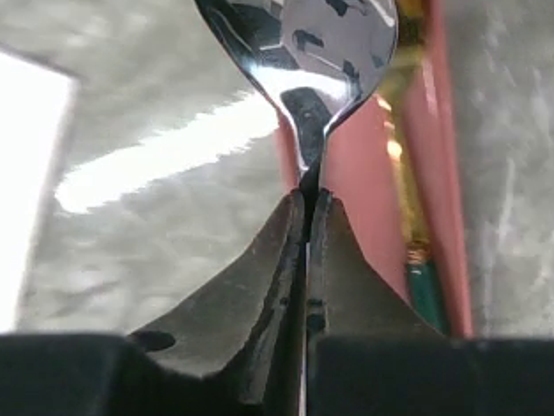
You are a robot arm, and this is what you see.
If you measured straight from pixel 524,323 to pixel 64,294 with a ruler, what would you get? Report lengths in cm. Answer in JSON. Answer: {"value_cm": 16.0}
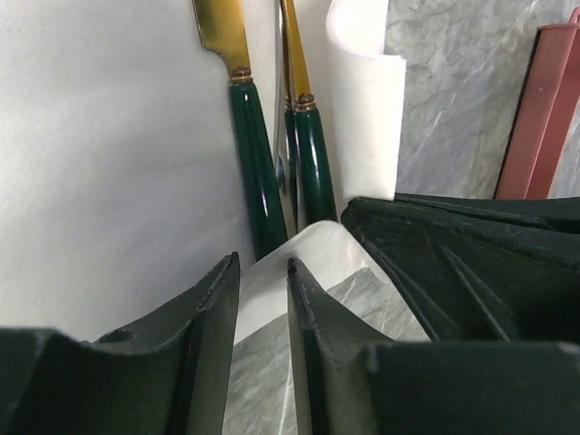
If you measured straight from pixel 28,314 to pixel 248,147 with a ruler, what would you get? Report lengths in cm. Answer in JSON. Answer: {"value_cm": 8.9}
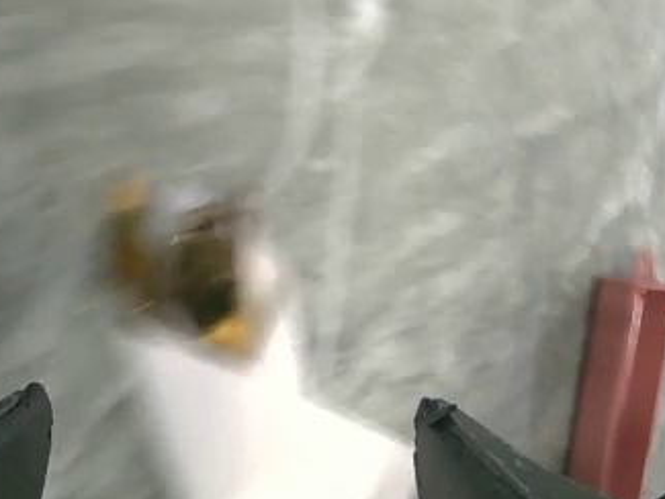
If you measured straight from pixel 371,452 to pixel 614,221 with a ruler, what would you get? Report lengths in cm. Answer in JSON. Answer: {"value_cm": 18.9}
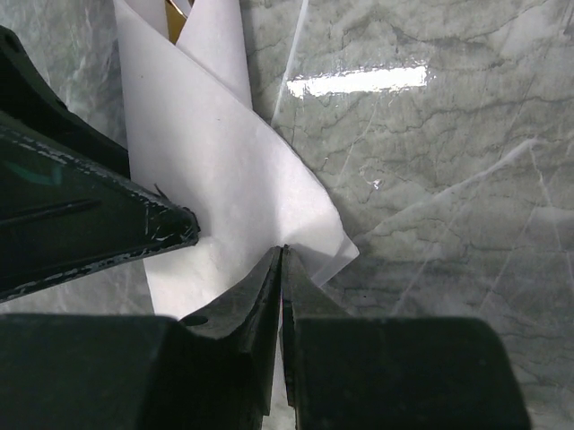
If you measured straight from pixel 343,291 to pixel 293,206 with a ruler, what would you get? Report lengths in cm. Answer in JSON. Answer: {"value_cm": 4.0}
